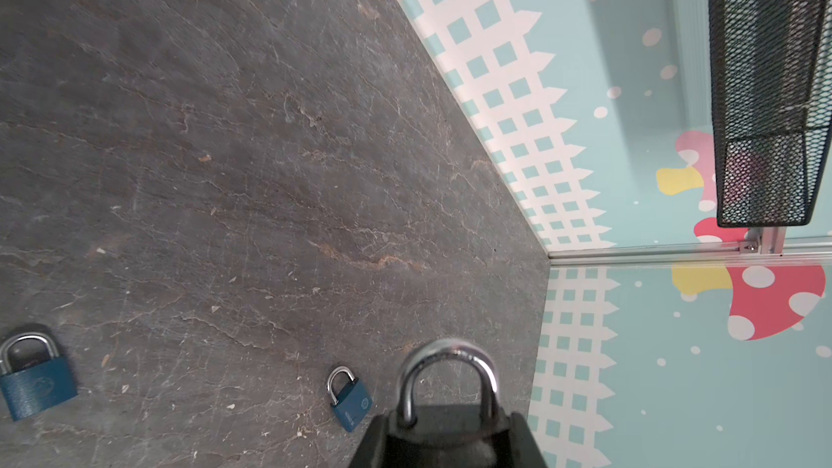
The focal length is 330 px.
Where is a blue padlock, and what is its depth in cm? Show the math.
Location: (352, 401)
Endpoints: (331, 371), (362, 419)
Size in pixels = √((362 − 331)² + (419 − 371)²) = 57 px
Physical size ≈ 5.8 cm
Distance from the camera = focal length × physical size ÷ size in pixels = 330 × 5.8 ÷ 57 = 33.6 cm
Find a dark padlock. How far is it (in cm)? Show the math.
Location: (447, 443)
Endpoints: (388, 428), (507, 436)
Size in pixels = √((507 − 388)² + (436 − 428)²) = 119 px
Physical size ≈ 3.0 cm
Distance from the camera = focal length × physical size ÷ size in pixels = 330 × 3.0 ÷ 119 = 8.3 cm
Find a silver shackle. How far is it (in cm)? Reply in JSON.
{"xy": [460, 350], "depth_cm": 9.0}
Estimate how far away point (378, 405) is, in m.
0.391
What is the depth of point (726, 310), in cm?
66.1
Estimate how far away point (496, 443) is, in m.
0.080
